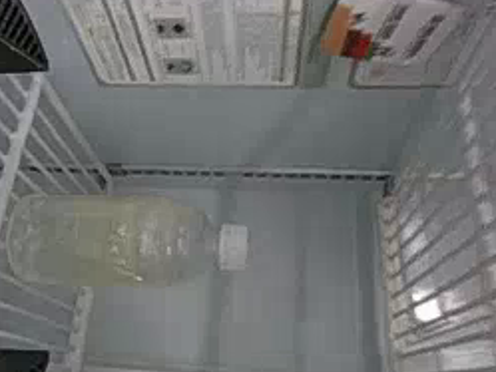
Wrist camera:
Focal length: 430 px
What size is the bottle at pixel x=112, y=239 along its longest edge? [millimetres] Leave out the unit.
153
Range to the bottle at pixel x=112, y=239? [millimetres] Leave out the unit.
264
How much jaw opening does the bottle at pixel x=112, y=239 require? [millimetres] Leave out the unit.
55
